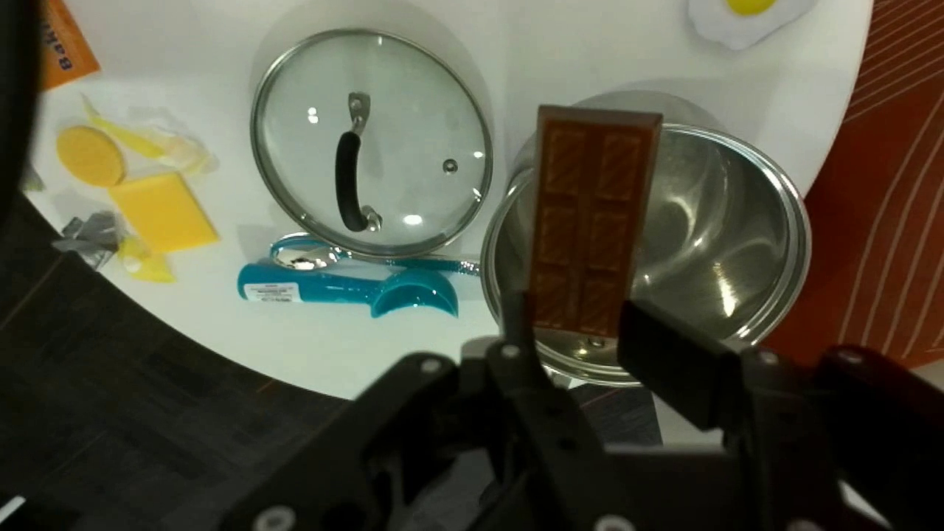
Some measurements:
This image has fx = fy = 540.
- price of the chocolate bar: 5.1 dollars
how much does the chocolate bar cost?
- 5.1 dollars
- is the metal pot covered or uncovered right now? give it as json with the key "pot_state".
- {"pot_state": "uncovered"}
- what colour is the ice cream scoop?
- the ice cream scoop is teal blue.
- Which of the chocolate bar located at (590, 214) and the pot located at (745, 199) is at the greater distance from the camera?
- the pot
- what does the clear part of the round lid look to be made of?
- it looks like it's made of glass.
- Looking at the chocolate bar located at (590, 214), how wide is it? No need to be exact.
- 3 cm
